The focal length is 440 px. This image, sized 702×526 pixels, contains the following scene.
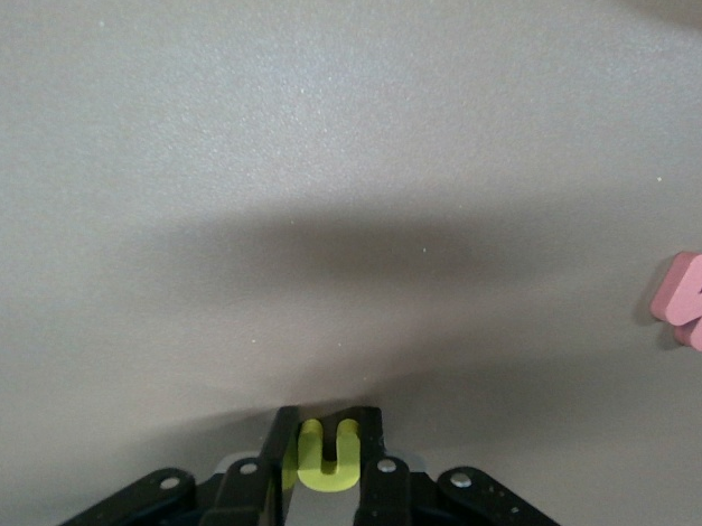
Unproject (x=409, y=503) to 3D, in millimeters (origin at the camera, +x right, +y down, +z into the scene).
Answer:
(13, 54, 96)

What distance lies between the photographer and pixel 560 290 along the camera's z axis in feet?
0.491

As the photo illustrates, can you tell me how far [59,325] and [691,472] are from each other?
0.786 ft

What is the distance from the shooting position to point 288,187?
14.0 cm

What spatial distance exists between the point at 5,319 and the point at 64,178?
5.3 centimetres

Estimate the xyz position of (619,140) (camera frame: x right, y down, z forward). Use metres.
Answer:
(0.088, -0.040, 0.141)

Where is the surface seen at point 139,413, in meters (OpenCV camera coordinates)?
(-0.075, 0.054, 0.153)

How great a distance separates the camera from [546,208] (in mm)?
144

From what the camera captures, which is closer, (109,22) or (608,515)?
(109,22)

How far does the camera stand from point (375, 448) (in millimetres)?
129

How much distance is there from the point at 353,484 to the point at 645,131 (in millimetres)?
152

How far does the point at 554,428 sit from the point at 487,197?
90mm

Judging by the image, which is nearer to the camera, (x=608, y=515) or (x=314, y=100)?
(x=314, y=100)

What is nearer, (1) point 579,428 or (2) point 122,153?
(2) point 122,153

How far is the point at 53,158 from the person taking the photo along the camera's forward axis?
137 millimetres

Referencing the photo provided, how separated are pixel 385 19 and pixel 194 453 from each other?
0.161 meters

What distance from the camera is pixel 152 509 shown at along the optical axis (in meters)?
0.099

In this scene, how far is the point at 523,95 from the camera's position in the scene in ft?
0.450

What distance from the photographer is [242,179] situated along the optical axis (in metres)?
0.139

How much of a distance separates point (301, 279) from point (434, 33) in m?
0.088

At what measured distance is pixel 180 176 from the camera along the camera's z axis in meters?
0.139
